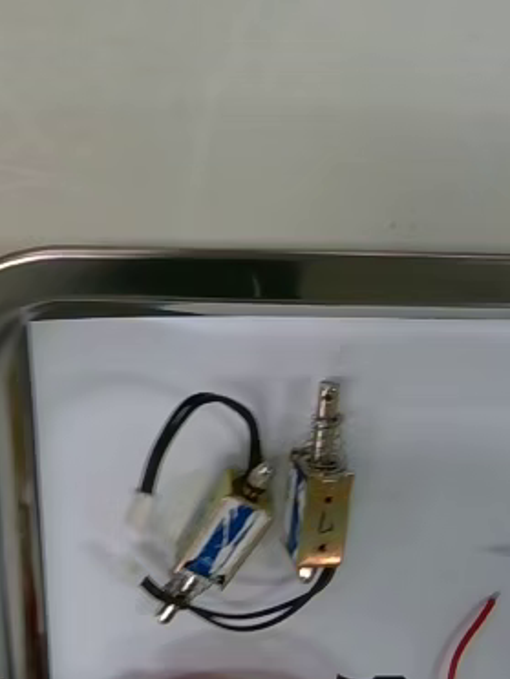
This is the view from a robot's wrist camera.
Operator: What is the distance between the camera and the surface at (313, 586) (inches)?
Robot: 8.7
Operator: What depth would a depth sensor at the camera report for the surface at (381, 55) (inches)?
Robot: 6.9
Operator: nearer the camera? the surface at (483, 628) or the surface at (370, 196)
Robot: surface at (370, 196)
Operator: Please report the distance between the lens and the surface at (121, 656). Use inches.
Robot: 8.7
Operator: The surface at (121, 656) to the surface at (483, 628), how far (inches)?
Robot: 4.6
